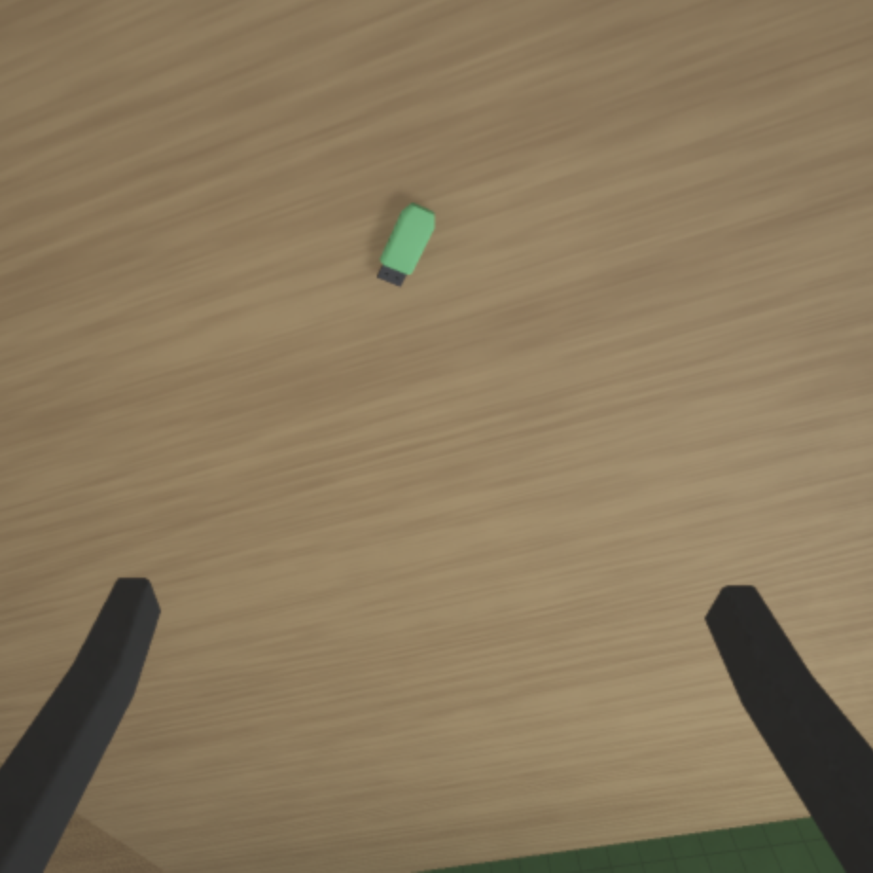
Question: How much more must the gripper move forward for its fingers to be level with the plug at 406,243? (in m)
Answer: 0.24 m.

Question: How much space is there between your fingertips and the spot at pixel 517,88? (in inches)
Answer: 10 in.

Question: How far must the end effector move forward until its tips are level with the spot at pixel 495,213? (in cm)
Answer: 25 cm.

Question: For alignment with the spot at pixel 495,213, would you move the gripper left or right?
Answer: Right.

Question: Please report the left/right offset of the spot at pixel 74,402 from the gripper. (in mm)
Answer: 202 mm to the left.

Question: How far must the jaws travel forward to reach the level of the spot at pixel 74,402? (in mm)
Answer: 237 mm.

